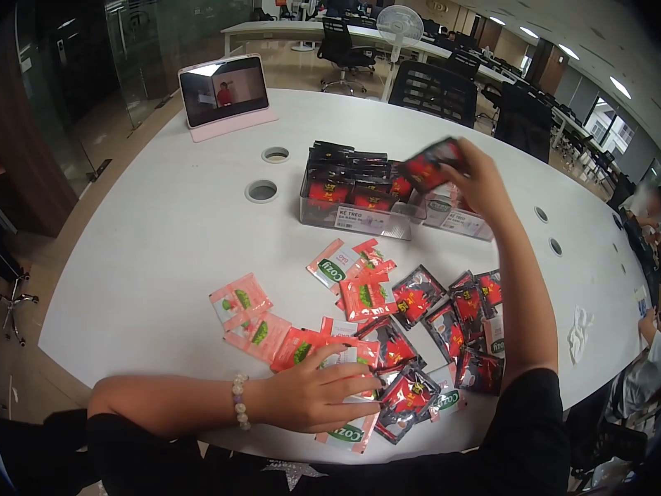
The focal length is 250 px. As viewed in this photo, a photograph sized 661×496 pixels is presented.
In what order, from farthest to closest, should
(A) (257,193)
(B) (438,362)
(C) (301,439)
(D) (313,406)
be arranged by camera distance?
(A) (257,193) → (B) (438,362) → (C) (301,439) → (D) (313,406)

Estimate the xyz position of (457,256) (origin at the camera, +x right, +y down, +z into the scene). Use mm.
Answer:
(239, 15, 435)

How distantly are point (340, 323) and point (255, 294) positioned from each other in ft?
0.412

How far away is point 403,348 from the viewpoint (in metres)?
0.328

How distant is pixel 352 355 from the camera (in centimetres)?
30.0

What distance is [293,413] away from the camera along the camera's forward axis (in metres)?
0.212

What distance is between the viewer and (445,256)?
1.415 feet

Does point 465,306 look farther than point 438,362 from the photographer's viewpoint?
Yes

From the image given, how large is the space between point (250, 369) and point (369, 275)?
0.221 meters

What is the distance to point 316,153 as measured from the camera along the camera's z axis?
40.5 cm

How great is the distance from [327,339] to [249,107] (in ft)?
2.132

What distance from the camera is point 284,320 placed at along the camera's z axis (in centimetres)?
33.5

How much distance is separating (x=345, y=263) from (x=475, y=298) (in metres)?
0.234

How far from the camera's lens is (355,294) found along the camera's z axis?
0.361m

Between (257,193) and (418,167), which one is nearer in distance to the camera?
(418,167)

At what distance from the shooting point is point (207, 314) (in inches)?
12.55

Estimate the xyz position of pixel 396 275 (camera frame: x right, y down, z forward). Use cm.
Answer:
(10.4, 4.3, 39.1)

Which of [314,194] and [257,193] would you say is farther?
[257,193]

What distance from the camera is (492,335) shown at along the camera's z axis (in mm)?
340

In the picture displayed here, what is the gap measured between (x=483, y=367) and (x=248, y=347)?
35.4 centimetres

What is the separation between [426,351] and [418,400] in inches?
3.04

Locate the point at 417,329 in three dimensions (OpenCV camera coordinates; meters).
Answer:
(0.131, 0.121, 0.349)

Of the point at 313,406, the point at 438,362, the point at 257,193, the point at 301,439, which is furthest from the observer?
the point at 257,193
